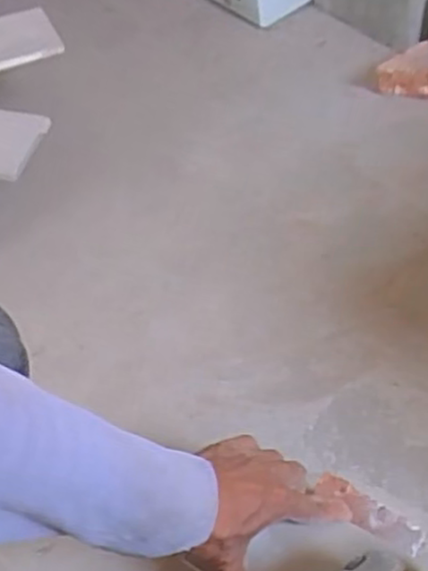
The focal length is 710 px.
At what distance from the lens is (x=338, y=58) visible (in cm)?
105.3

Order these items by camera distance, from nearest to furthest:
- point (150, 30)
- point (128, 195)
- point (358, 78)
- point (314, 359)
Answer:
1. point (314, 359)
2. point (128, 195)
3. point (358, 78)
4. point (150, 30)

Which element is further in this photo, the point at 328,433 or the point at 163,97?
the point at 163,97

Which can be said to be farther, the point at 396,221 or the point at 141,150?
the point at 141,150

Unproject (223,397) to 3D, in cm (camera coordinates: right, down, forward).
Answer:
(0.9, 11.1, 69.6)

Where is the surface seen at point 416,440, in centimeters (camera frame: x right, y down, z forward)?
(19.1, 14.5, 64.5)

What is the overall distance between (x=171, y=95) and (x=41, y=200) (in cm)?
22.5

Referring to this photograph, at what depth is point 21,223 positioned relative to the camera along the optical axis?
871 mm

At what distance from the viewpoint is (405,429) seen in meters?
0.655

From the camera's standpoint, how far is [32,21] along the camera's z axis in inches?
36.07

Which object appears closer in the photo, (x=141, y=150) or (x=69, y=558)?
(x=69, y=558)

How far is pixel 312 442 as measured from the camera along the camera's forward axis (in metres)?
0.651

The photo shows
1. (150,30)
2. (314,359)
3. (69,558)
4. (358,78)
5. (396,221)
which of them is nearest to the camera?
(69,558)

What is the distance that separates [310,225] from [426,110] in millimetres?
271

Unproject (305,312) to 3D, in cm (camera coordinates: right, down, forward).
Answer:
(9.8, 2.9, 75.2)

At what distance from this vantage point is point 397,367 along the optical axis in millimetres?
699

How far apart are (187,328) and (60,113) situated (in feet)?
1.221

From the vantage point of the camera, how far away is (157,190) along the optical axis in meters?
0.929

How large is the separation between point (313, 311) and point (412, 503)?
23.5 cm

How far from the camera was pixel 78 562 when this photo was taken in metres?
0.597

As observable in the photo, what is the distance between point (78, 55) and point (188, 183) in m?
0.226

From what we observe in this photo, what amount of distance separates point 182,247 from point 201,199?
93 millimetres

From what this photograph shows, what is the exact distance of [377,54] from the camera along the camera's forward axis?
1.072m
